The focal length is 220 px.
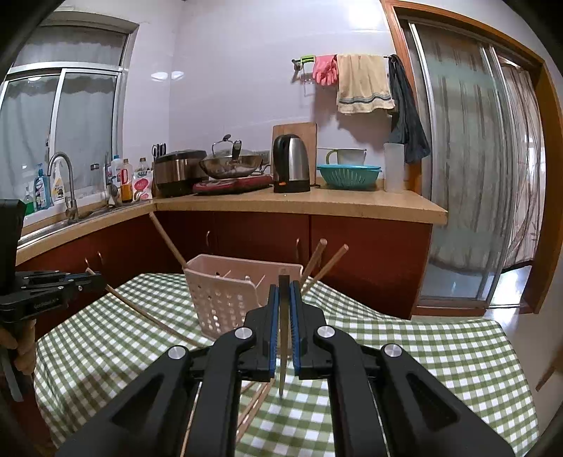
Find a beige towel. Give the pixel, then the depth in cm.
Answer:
(362,84), 81.9 cm

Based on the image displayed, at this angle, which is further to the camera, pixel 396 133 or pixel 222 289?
pixel 396 133

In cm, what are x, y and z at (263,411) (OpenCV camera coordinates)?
(-2.6, 23.0, 21.5)

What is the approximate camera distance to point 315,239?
0.656 m

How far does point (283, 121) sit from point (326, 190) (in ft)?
1.842

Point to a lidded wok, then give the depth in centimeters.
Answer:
(231,163), 88.4 centimeters

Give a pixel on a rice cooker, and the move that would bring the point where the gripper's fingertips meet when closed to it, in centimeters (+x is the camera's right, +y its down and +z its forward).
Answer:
(179, 172), offset (-52.4, -36.1, 83.6)

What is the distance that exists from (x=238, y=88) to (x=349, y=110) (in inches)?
29.16

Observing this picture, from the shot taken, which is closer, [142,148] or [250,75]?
[250,75]

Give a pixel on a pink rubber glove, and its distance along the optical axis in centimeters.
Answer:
(325, 69), 82.3 centimeters

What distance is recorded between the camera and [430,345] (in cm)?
28.5

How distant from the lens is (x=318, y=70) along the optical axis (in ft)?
2.747

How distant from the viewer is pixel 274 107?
110.4 cm

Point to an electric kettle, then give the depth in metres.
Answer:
(291, 163), 0.773 metres

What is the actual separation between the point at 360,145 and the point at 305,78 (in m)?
0.507

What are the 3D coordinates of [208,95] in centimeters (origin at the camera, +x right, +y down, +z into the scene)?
(-53.3, -100.5, 122.0)

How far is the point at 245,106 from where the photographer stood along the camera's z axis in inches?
45.73

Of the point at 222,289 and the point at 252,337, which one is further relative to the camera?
the point at 222,289

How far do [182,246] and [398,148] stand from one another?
1.021 metres

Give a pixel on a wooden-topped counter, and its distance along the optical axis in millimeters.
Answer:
[316,202], 606 millimeters

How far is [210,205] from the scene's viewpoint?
0.751 metres

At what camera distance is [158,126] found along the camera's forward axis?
4.368ft

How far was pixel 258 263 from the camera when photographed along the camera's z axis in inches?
13.11
